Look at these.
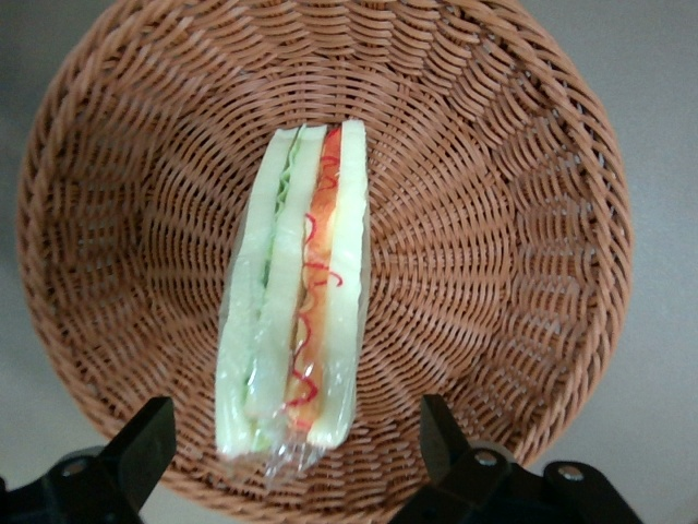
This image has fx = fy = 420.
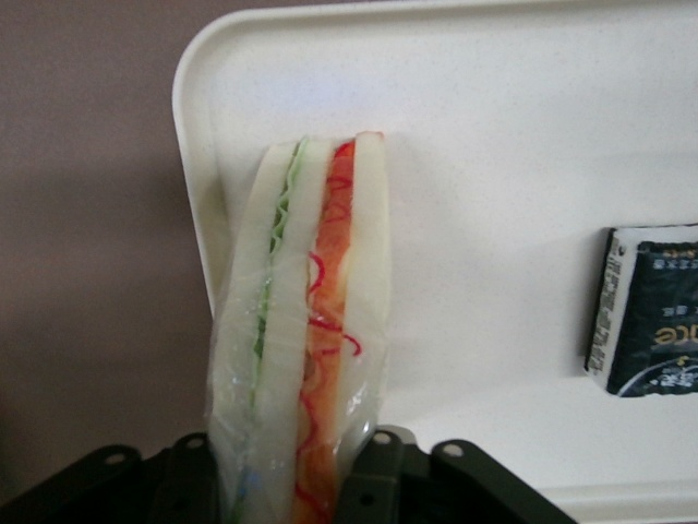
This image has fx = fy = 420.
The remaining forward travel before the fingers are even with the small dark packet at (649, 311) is 2 cm.
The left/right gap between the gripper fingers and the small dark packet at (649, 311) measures 14 cm to the right.
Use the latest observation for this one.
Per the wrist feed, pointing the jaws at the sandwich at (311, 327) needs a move up.
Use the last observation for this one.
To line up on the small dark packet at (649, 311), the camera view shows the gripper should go up.
